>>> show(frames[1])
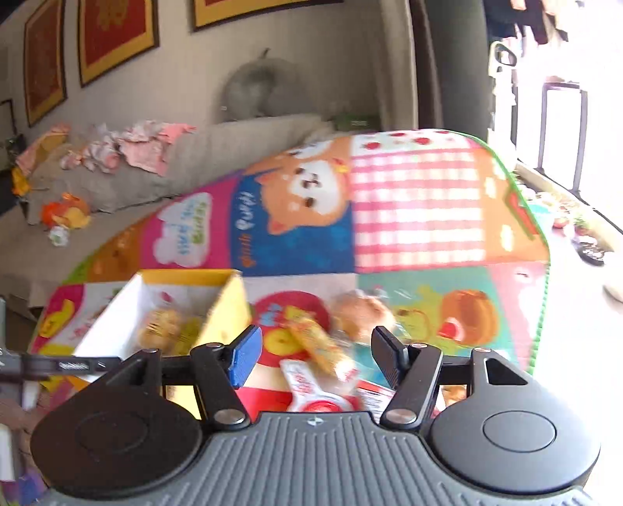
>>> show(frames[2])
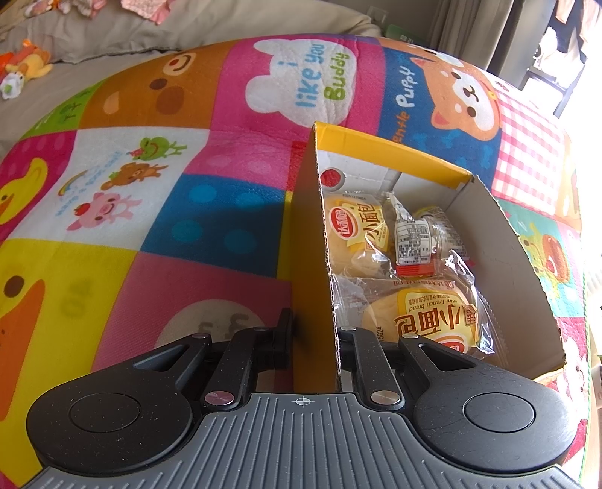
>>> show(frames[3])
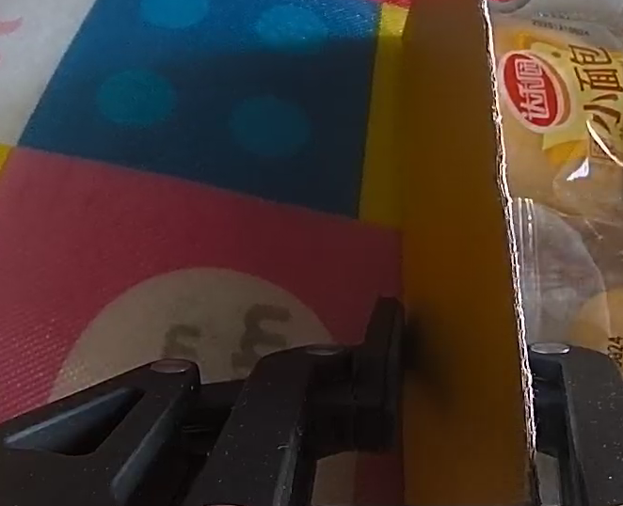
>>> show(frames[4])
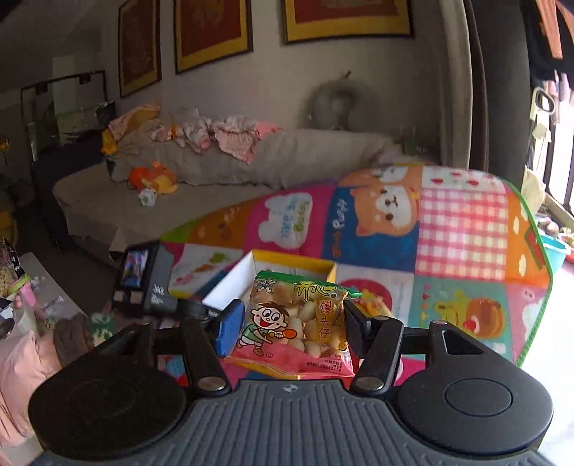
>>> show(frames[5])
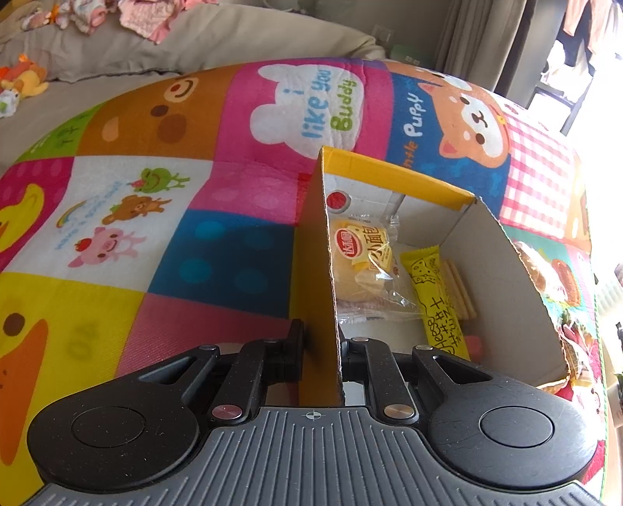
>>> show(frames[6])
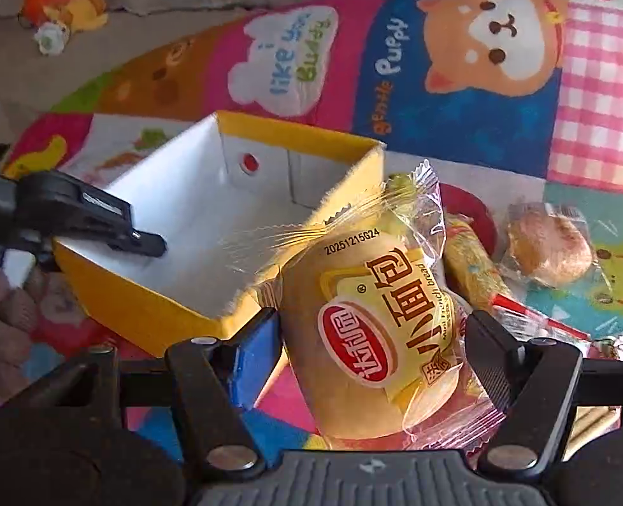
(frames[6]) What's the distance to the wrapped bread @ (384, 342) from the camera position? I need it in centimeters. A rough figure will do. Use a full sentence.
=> The wrapped bread @ (384, 342) appears at a camera distance of 12 cm.
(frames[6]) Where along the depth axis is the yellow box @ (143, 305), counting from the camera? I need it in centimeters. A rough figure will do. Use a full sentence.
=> The z-distance from the camera to the yellow box @ (143, 305) is 25 cm.
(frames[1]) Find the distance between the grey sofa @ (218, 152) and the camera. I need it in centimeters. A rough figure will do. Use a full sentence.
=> Measured from the camera, the grey sofa @ (218, 152) is 101 cm away.
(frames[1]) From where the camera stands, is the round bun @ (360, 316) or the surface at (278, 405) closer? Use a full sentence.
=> Of the round bun @ (360, 316) and the surface at (278, 405), the camera is closer to the surface at (278, 405).
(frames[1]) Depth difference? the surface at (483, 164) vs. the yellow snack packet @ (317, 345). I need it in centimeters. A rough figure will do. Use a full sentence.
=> The distance from the camera to the surface at (483, 164) exceeds that to the yellow snack packet @ (317, 345) by 8 cm.
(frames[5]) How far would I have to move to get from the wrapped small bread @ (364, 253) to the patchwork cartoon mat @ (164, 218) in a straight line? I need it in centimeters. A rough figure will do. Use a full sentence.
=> A string stretched from the wrapped small bread @ (364, 253) to the patchwork cartoon mat @ (164, 218) would measure 17 cm.
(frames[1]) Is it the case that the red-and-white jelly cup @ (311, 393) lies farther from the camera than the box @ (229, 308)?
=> No
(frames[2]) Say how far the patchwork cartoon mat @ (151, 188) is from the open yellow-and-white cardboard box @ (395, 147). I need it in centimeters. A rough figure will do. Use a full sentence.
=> From the patchwork cartoon mat @ (151, 188) to the open yellow-and-white cardboard box @ (395, 147) it is 21 cm.
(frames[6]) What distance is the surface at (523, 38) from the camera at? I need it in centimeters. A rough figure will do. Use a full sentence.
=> The range from the camera to the surface at (523, 38) is 38 cm.
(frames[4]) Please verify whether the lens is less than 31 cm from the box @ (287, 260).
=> No
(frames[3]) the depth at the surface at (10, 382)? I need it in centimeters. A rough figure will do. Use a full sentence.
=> Seen from the camera, the surface at (10, 382) lies at a depth of 15 cm.
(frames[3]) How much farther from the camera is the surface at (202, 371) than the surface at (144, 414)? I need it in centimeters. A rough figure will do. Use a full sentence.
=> Along the optical axis, the surface at (202, 371) lies beyond the surface at (144, 414) by 8 cm.
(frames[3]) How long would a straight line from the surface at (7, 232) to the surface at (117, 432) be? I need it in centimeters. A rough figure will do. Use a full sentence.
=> The distance of the surface at (7, 232) from the surface at (117, 432) is about 11 cm.
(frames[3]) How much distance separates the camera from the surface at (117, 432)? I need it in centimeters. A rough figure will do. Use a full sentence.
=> Measured from the camera, the surface at (117, 432) is 8 cm away.
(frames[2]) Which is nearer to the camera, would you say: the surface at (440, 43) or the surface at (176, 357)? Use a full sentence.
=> Of the surface at (440, 43) and the surface at (176, 357), nearest the camera position is the surface at (176, 357).
